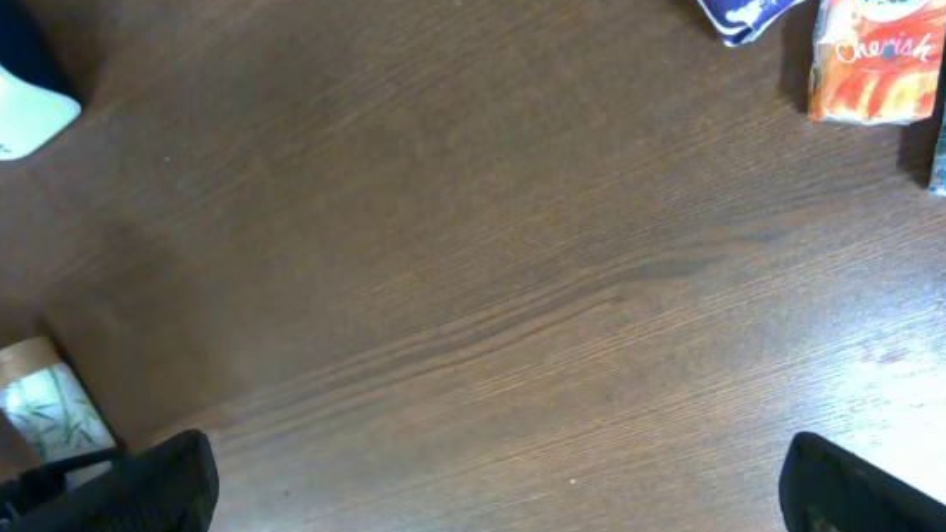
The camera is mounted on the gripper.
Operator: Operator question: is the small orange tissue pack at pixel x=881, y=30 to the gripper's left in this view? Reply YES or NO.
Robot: NO
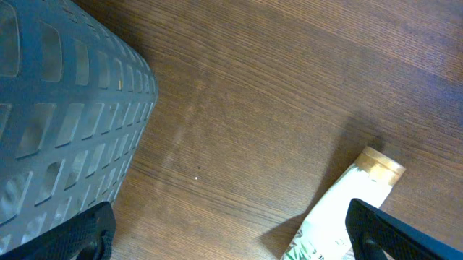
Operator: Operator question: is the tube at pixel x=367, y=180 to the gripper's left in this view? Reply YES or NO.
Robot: NO
